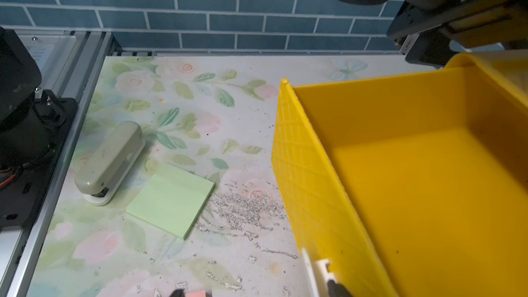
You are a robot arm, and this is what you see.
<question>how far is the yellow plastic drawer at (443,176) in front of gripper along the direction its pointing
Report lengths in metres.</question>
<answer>Approximately 0.091 meters.</answer>
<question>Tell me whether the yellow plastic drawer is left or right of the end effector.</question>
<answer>Confirmed: right.</answer>
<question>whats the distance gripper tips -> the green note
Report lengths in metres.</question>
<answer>Close to 0.238 meters.</answer>
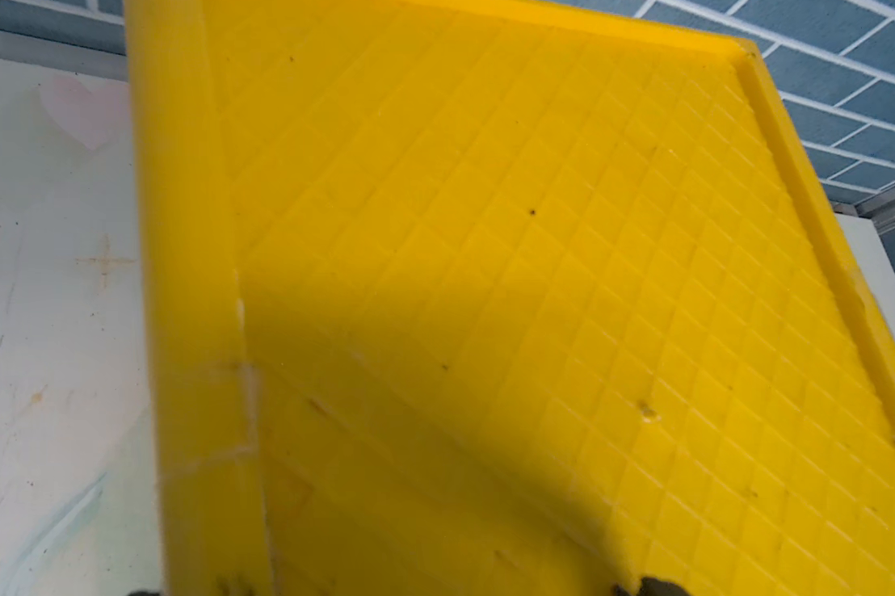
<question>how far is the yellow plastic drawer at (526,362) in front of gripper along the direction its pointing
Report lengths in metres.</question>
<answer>Approximately 0.026 meters.</answer>
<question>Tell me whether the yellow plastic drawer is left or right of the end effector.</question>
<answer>Confirmed: right.</answer>
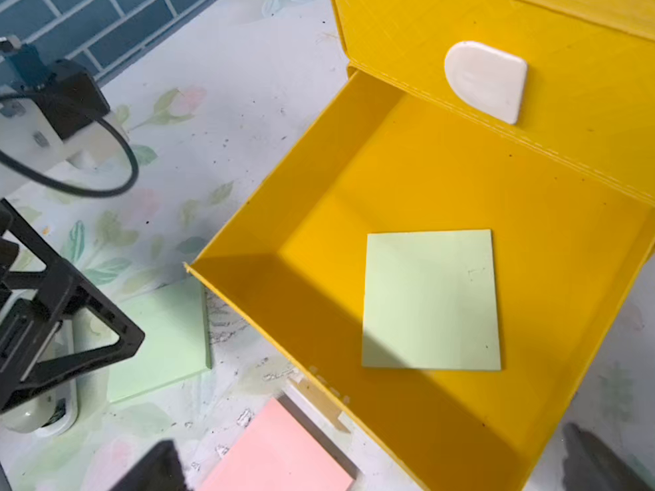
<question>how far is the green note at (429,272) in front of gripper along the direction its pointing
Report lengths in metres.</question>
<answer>Approximately 0.161 meters.</answer>
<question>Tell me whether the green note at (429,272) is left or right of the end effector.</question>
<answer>Confirmed: right.</answer>
